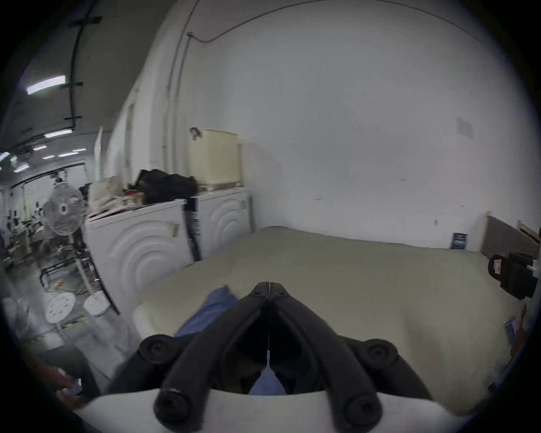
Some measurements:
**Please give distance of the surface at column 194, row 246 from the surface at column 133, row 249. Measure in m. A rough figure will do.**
It comes to 0.4 metres.

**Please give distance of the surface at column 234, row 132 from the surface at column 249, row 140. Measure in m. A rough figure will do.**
It comes to 0.2 metres.

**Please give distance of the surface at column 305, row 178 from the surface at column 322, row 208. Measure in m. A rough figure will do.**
It comes to 0.3 metres.

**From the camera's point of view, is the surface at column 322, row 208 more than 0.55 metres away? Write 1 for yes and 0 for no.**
1

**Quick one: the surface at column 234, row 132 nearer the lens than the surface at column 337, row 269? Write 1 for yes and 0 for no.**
0

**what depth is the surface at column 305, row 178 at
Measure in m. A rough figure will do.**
Its depth is about 1.2 metres.

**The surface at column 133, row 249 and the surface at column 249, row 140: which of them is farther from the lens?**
That's the surface at column 249, row 140.

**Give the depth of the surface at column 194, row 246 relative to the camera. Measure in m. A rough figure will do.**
Roughly 1.0 metres from the viewpoint.

